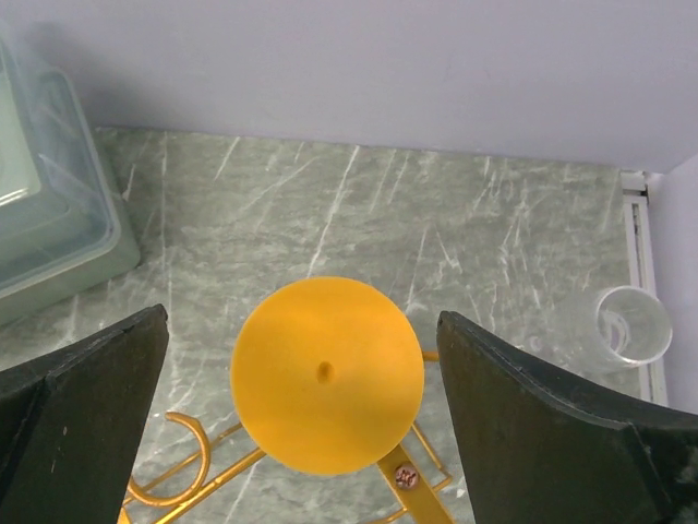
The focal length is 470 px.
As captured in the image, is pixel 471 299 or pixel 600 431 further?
pixel 471 299

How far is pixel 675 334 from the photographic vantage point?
57.2cm

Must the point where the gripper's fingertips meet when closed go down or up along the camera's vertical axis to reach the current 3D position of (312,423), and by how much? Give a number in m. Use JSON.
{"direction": "down", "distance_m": 0.044}

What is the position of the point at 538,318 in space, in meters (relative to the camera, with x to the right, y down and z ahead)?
(0.212, 0.063, 0.549)

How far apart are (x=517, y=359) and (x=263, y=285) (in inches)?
17.81

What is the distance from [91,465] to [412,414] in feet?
0.388

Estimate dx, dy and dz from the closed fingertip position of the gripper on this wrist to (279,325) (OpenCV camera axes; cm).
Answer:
(-1.2, 0.7, 3.9)

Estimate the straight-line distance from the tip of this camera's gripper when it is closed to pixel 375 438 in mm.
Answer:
64

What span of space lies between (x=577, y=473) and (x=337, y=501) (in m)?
0.465

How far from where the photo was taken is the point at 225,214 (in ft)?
1.824

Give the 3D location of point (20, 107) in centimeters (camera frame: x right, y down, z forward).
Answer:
(-26.0, -12.2, 35.4)

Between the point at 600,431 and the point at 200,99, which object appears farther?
the point at 200,99

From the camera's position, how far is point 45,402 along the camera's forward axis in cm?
8.1

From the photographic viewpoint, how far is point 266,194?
56.6 cm

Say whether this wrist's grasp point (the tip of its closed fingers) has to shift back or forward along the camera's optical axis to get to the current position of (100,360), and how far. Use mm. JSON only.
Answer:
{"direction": "back", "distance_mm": 47}

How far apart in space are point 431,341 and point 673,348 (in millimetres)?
288

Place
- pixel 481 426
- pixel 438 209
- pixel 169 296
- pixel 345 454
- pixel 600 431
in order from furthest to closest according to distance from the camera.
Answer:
pixel 438 209 > pixel 169 296 > pixel 345 454 > pixel 481 426 > pixel 600 431

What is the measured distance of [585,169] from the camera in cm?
60.3

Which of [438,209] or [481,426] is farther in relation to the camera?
[438,209]

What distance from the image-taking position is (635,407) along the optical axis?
7.9cm

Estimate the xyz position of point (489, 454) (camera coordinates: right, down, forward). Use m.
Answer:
(0.031, 0.043, 0.107)

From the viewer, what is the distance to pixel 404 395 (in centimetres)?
18.5

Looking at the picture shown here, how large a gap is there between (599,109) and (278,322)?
463 mm

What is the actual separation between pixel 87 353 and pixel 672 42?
19.50 inches

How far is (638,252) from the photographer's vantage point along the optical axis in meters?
0.592

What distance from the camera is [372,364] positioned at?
187 mm

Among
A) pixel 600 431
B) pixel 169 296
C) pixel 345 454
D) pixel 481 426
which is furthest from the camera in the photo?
pixel 169 296
